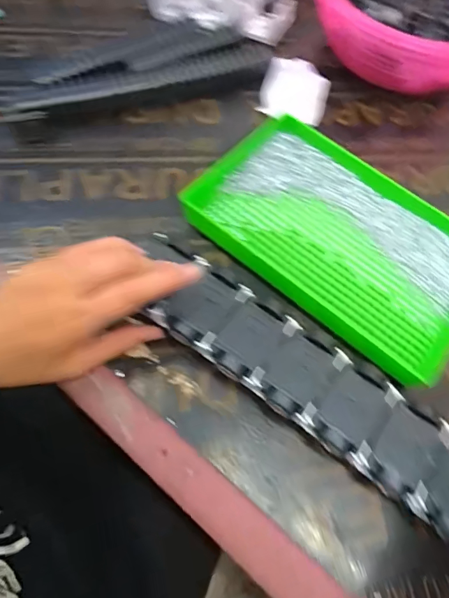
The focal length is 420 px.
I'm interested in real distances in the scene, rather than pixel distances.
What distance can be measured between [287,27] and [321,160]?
217 millimetres

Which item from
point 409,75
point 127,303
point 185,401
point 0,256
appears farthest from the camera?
point 409,75

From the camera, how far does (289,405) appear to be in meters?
0.291

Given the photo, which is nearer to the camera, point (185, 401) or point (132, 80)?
point (185, 401)

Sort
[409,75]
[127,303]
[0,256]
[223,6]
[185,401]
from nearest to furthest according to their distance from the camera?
[127,303] → [185,401] → [0,256] → [409,75] → [223,6]

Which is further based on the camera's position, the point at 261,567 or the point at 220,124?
the point at 220,124

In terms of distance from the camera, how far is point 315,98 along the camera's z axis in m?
0.457

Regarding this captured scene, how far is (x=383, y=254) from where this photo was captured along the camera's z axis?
365mm

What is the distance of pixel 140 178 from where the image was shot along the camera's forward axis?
0.412 metres

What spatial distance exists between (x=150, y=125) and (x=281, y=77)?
0.526 ft

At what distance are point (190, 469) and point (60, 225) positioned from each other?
0.775 ft

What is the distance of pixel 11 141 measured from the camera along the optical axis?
42.4 cm

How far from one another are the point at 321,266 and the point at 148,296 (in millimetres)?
158

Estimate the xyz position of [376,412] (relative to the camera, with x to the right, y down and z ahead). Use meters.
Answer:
(0.105, 0.076, 0.287)

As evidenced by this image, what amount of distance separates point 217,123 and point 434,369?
326 mm

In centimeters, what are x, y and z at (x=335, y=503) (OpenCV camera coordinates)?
(7.9, 14.2, 30.4)

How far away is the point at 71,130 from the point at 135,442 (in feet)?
1.001

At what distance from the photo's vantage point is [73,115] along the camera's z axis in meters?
0.428

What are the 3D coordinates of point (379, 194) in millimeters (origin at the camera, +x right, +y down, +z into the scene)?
(149, -101, 383)

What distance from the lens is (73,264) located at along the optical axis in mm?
292

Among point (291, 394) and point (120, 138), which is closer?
point (291, 394)

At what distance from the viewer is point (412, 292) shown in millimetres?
353

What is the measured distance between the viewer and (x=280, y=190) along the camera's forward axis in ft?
1.286
